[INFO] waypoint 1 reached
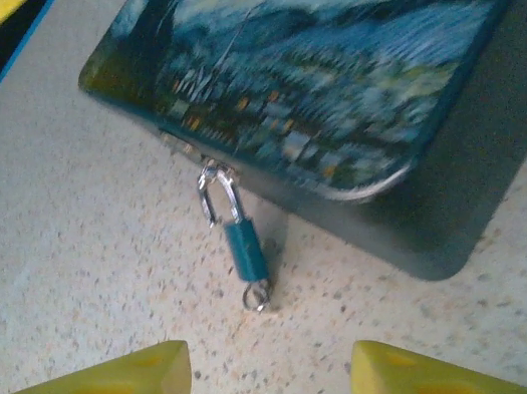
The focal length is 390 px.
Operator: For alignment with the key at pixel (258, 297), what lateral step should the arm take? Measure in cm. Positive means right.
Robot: -0.4
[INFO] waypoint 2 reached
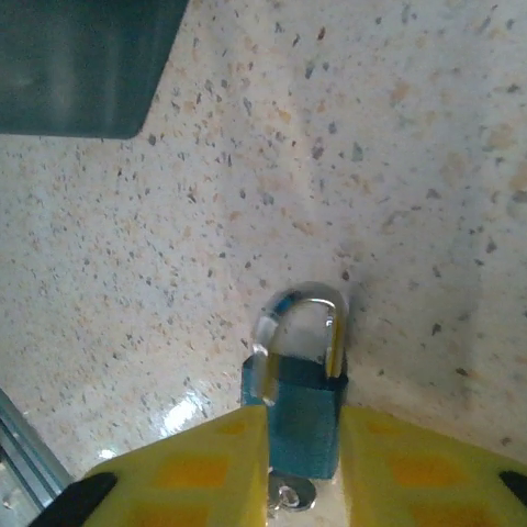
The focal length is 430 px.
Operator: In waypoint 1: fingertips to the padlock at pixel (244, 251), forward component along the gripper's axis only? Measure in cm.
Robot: 6.3
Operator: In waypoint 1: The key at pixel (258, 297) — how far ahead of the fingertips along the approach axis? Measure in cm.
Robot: 6.8
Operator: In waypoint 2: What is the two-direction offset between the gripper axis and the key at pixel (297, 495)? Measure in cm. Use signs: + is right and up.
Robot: (-0.2, -2.6)
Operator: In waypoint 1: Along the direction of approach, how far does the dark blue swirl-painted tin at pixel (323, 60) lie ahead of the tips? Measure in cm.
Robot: 3.5
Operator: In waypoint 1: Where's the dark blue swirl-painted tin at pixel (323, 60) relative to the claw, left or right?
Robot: right
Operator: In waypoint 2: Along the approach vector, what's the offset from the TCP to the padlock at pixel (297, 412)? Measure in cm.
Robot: 0.5
